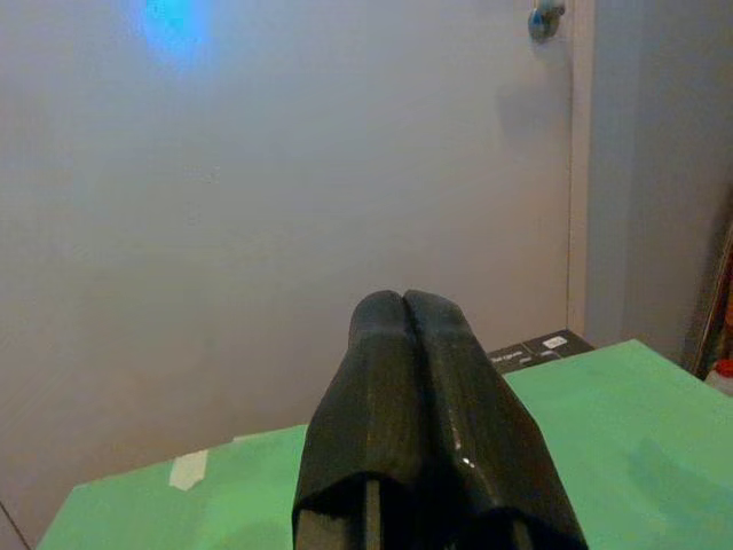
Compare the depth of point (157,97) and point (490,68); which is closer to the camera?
point (157,97)
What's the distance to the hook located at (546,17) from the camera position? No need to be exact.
61 centimetres
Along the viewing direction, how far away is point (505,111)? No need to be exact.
64 centimetres
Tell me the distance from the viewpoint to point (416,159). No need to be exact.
62 centimetres
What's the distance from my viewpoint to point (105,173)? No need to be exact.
50 centimetres
